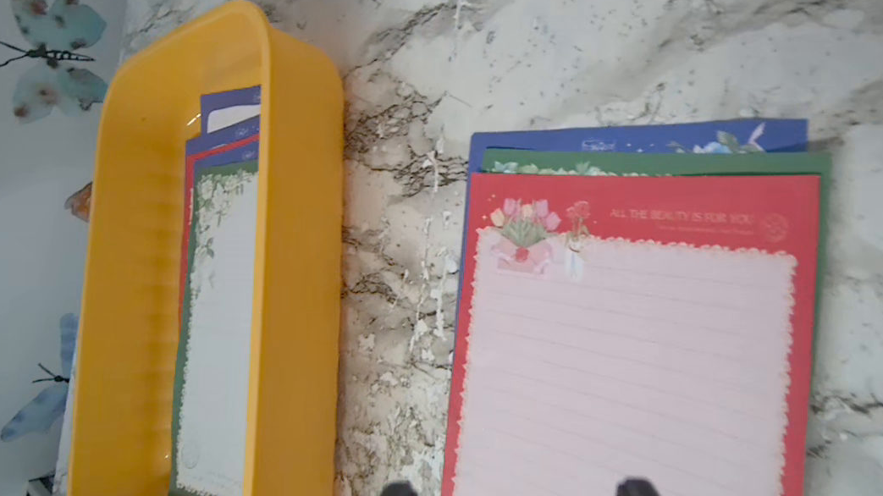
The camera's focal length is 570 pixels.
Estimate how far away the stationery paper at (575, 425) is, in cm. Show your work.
Actual size ≈ 17.0 cm
Edge pixels: (449, 417), (804, 441)
Apparent size = √((804 − 449)² + (441 − 417)²) = 356 px
Depth = focal length × actual size / apparent size = 570 × 17.0 / 356 = 27.2 cm
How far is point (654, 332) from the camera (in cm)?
24.9
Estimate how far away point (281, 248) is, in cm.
32.0
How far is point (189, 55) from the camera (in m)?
0.417
